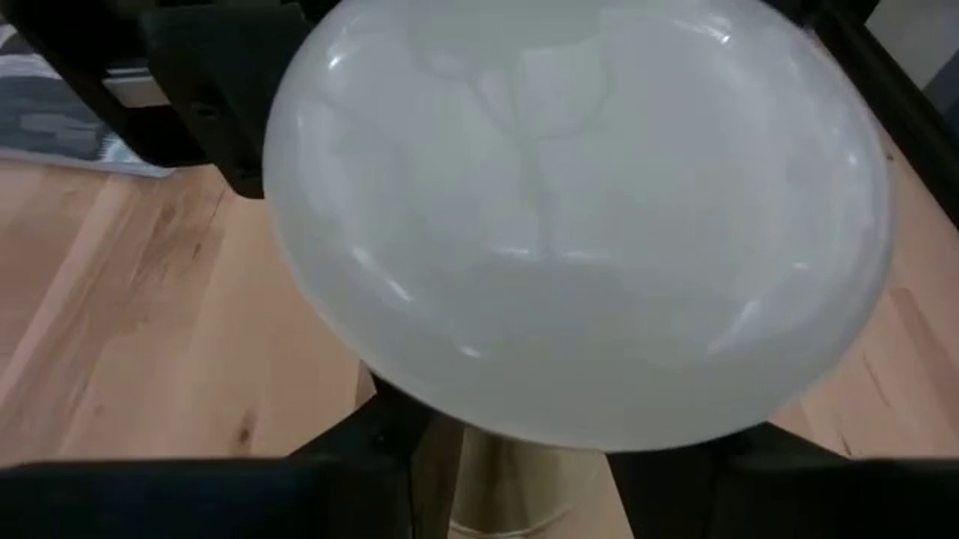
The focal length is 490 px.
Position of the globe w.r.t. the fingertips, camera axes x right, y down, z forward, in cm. (-1.5, -0.4, -4.7)
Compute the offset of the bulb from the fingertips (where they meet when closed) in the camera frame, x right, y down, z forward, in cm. (0.2, -2.4, -4.6)
